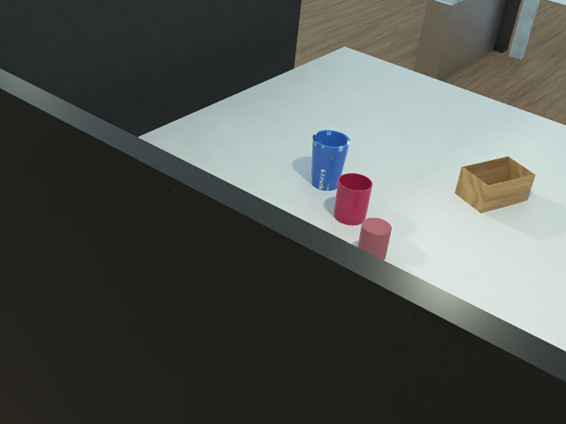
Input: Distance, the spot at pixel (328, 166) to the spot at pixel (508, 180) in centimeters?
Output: 30 centimetres
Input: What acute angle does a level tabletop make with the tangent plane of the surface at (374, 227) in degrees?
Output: 0°
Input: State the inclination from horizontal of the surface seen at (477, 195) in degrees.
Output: 90°
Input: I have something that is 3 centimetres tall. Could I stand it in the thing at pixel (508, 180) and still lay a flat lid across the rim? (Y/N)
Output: Y
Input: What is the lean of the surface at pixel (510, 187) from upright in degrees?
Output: 0°
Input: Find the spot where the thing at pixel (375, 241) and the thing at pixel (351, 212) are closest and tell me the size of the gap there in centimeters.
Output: 5 centimetres
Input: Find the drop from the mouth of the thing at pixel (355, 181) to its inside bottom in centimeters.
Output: 6 centimetres
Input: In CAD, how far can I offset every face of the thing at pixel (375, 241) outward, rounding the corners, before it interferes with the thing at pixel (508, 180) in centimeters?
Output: 20 centimetres
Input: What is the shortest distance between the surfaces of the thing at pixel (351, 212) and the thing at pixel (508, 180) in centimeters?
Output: 17 centimetres
